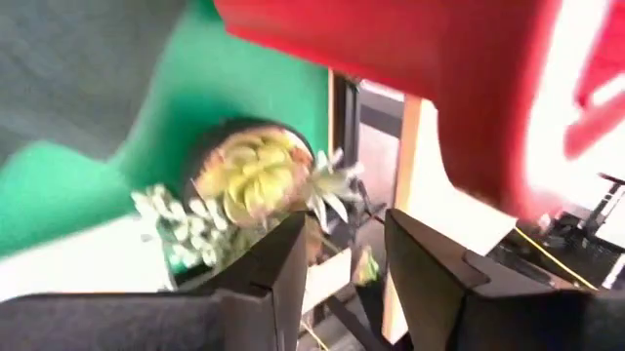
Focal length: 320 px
Question: In three-dimensional space, how far apart are point [247, 82] and point [185, 282]? A rough figure will do.
Answer: About 7 in apart.

Question: depth from camera for point [78, 193]
A rough figure will do.
Answer: Somewhere near 8 in.

Question: If you stretched a string from point [332, 79] straight to point [150, 120], how long would it be? A rough figure will do.
Answer: Straight line: 6 in.

Question: Which of point [143, 282] or point [150, 120] is the shorter distance from the camera?
Answer: Looks like point [150, 120].

Question: depth from camera for point [332, 79]
A rough figure will do.
Answer: Around 12 in.

Question: How far is point [185, 282] from where the picture was taken? A rough figure will do.
Answer: 11 in, roughly.

Question: Of point [24, 201] and point [247, 82], which is a longer way from the camera?
Answer: I'd go with point [247, 82].

